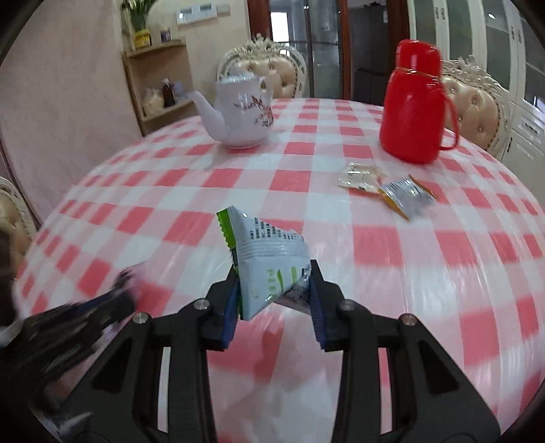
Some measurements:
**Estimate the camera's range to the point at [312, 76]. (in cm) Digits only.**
134.5

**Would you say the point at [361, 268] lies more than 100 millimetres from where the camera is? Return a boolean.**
true

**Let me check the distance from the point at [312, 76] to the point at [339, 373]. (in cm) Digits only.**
171.0

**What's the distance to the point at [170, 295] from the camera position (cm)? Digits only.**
17.4

